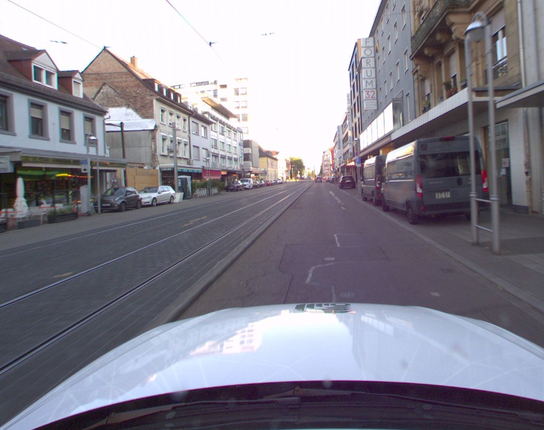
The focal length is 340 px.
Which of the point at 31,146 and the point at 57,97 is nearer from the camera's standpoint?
the point at 31,146

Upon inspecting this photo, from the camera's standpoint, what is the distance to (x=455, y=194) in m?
8.76

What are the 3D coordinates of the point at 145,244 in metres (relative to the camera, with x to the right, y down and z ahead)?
(-2.88, 0.64, 8.59)

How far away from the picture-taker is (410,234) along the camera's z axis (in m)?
8.32

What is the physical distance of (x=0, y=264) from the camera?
749 cm

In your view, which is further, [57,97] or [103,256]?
[57,97]

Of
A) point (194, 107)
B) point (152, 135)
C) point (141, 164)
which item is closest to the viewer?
point (141, 164)

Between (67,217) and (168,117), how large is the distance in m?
23.3

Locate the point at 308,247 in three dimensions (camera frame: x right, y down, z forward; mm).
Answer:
(840, 686, 7478)

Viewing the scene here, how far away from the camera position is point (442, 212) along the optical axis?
8826mm

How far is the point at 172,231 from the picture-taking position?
1056cm

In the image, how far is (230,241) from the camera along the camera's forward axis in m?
8.23

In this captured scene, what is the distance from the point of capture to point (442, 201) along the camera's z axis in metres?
8.82

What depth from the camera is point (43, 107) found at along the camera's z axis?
868 inches

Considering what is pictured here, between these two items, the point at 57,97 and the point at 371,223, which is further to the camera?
the point at 57,97

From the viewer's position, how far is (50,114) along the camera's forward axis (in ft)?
74.2

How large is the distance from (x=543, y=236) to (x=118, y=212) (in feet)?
69.4

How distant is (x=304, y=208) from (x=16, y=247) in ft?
34.4

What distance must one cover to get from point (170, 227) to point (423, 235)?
7.63 m

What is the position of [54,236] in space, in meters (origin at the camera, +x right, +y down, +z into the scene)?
(-6.90, 0.58, 12.21)

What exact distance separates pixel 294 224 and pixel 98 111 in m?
22.1

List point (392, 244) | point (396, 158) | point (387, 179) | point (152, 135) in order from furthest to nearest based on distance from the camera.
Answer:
1. point (152, 135)
2. point (387, 179)
3. point (396, 158)
4. point (392, 244)

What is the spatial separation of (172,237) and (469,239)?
731 centimetres
